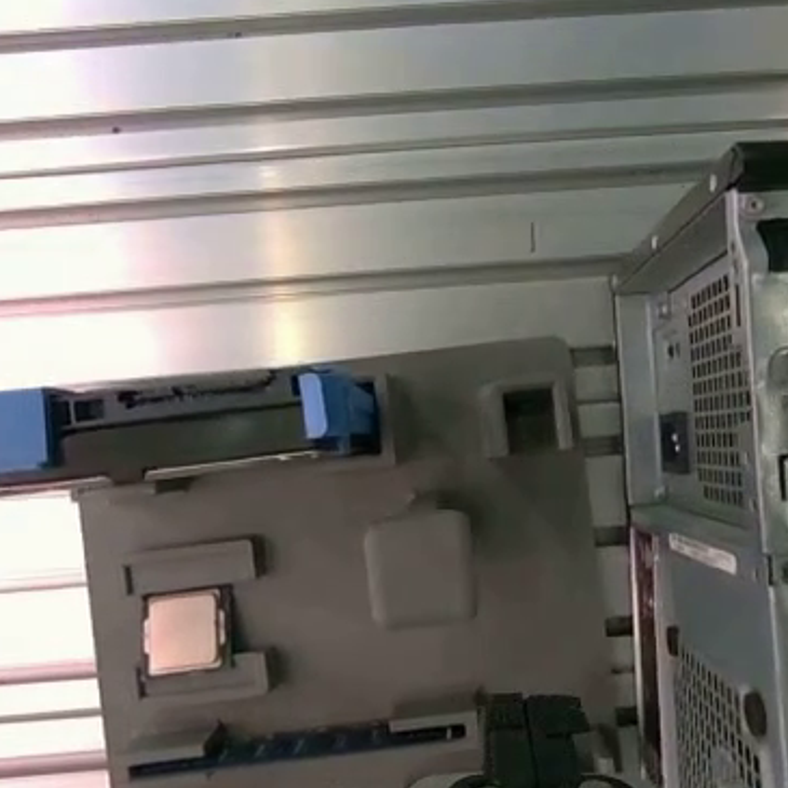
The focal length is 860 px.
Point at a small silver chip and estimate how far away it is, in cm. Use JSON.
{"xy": [186, 622], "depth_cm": 35.6}
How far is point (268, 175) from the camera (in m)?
0.38
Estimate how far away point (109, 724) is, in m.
0.36
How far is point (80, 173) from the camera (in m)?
0.38
